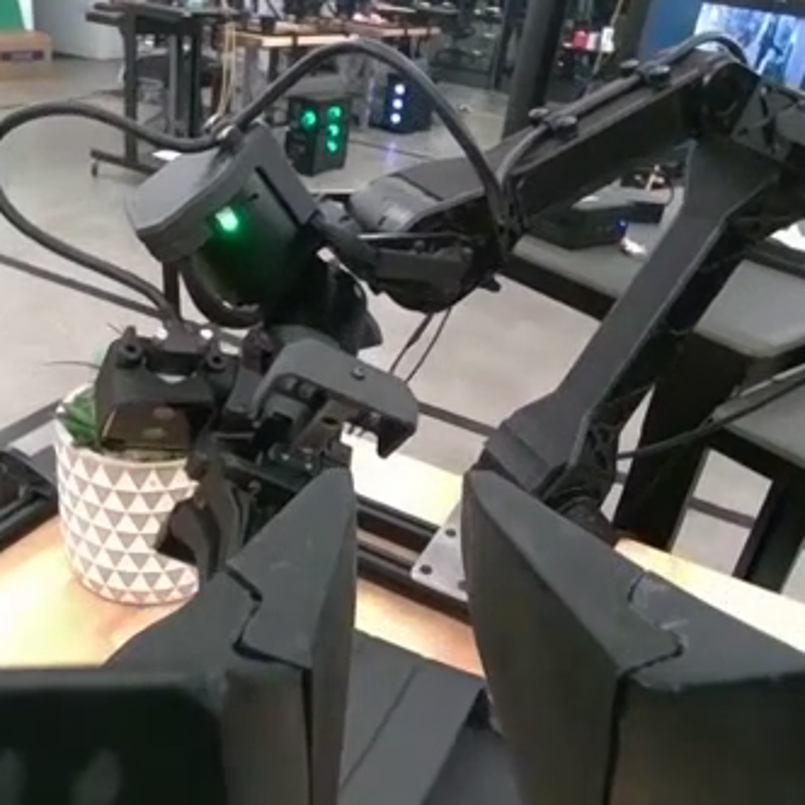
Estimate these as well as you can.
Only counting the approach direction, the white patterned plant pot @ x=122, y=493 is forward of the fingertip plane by 37 cm.
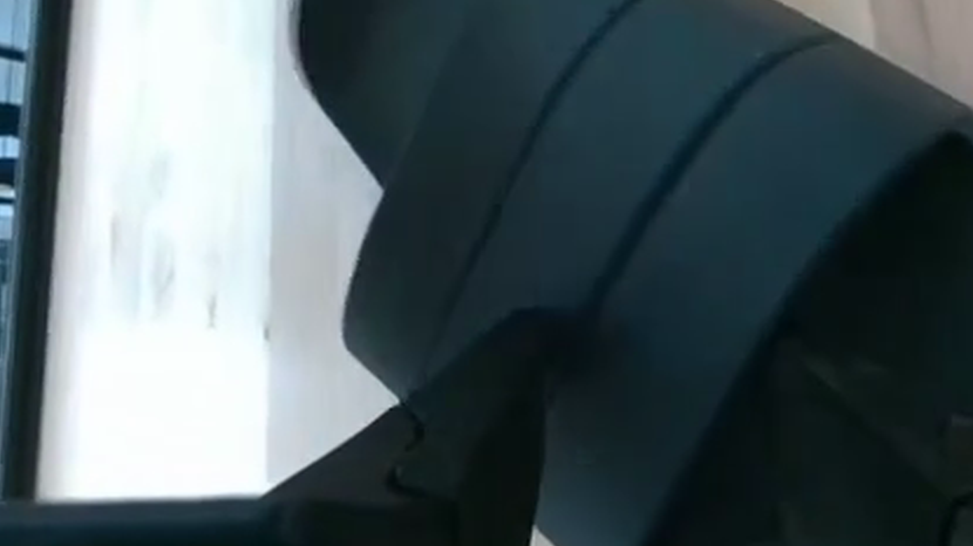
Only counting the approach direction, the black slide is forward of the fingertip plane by 1 cm.
